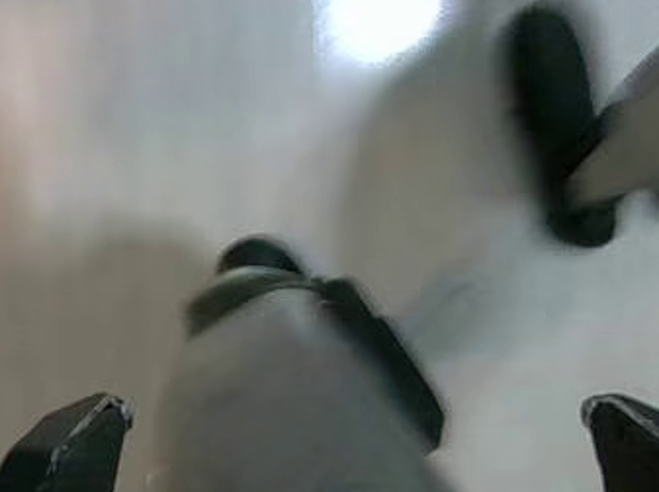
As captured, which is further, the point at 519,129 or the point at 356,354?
the point at 519,129

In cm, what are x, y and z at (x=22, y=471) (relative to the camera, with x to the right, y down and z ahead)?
(-3.3, 2.4, 8.3)

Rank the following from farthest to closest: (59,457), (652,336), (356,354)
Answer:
(652,336)
(356,354)
(59,457)

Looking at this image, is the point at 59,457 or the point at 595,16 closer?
the point at 59,457

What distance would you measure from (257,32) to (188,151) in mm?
99

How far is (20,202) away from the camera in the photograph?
588 millimetres

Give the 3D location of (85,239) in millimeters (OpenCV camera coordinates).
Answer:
(-185, -5, 598)

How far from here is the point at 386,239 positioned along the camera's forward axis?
619 millimetres

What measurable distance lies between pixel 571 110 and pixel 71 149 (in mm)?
354

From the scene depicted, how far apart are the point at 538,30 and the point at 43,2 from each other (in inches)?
13.51

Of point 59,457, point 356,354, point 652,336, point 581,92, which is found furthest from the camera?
point 652,336

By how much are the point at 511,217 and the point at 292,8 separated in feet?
0.750

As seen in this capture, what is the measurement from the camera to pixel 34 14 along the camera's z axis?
0.561m

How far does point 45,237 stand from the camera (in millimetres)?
595

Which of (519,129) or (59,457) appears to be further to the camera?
(519,129)

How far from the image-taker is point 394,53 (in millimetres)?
593

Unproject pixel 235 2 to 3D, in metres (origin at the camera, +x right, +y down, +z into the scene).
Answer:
(-0.067, -0.172, 0.572)

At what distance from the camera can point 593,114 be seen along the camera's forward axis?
21.57 inches

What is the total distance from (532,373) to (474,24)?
0.280m

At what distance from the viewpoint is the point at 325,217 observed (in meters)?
0.610

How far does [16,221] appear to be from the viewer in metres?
0.591

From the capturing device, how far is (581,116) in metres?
0.545
